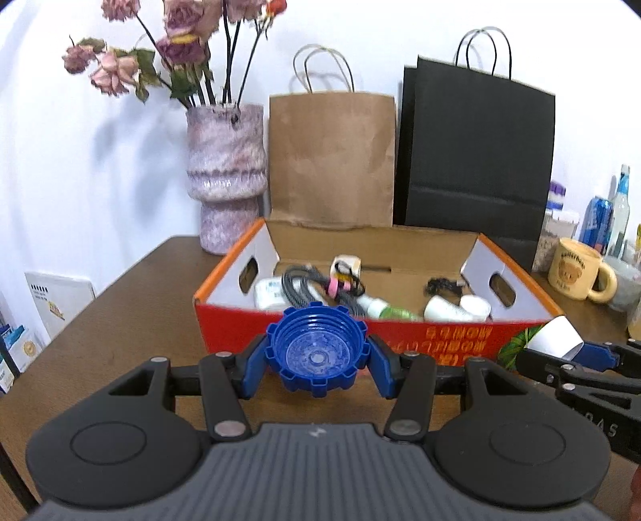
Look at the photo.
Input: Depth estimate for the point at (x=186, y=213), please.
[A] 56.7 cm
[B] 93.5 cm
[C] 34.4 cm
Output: A
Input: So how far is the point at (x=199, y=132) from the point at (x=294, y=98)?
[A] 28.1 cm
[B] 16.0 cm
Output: B
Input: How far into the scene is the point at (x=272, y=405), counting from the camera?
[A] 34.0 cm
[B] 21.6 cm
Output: B
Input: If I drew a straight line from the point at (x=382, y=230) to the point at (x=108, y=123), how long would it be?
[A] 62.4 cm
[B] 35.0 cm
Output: A
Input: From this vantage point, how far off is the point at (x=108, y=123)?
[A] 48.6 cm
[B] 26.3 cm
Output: A
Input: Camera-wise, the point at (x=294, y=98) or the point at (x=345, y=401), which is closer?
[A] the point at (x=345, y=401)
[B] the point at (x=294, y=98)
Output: A
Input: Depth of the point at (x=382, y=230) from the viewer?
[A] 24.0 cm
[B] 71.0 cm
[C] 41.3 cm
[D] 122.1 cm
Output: C
